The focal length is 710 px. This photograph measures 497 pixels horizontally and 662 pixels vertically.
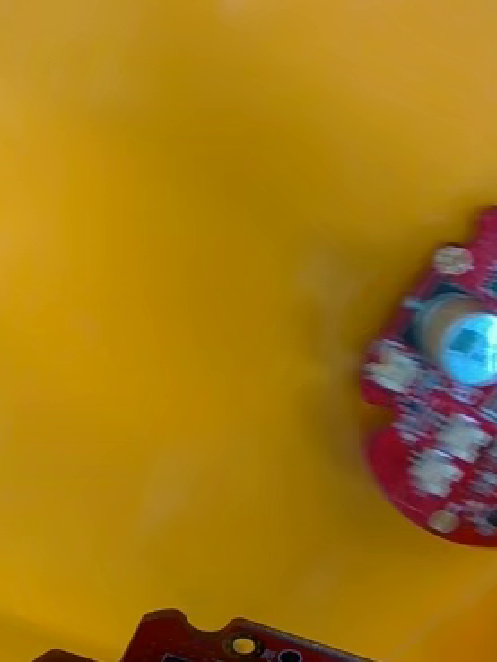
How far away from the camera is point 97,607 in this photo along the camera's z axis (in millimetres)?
213

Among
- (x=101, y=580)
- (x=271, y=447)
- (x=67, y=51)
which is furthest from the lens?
(x=101, y=580)

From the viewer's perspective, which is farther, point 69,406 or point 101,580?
point 101,580

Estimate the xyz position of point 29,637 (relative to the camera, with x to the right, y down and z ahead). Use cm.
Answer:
(-7.1, 9.9, 21.8)

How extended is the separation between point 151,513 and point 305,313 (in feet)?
0.244

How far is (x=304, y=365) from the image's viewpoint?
0.573 feet

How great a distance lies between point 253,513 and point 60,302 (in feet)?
0.270

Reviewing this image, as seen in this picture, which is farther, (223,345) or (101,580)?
(101,580)

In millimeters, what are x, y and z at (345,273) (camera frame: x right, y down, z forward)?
(22, -13, 163)

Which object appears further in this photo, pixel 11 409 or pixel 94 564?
pixel 94 564

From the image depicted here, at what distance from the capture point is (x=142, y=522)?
0.197 metres

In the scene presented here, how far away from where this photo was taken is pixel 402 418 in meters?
0.170

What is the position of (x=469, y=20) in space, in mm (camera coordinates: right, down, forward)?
(42, -59, 140)

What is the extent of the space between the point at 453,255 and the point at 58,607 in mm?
155

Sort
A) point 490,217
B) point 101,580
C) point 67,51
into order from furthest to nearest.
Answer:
1. point 101,580
2. point 490,217
3. point 67,51

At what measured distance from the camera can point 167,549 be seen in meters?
0.202

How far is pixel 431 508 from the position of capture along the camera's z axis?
0.180 metres

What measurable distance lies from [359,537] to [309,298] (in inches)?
3.17

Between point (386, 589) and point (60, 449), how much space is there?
0.361 feet

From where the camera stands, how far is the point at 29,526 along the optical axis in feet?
0.639

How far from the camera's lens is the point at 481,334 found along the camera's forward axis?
5.75 inches

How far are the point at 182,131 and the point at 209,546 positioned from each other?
11.9 centimetres

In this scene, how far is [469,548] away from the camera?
0.209m
